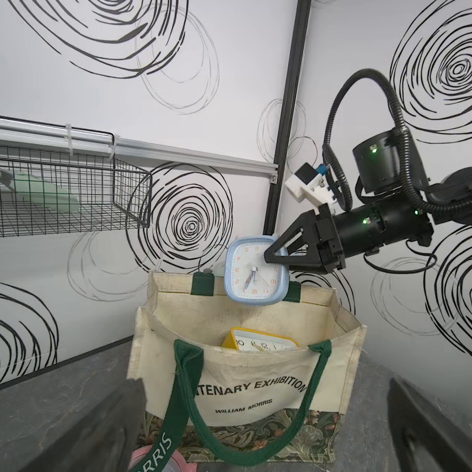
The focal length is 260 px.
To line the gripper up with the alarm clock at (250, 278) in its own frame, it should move 2.0 cm left and 11.9 cm down.
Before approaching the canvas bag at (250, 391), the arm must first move 1.9 cm left and 23.6 cm down.
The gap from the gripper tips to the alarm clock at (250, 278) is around 26.5 cm.
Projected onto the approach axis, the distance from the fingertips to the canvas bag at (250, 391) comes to 16.2 cm.
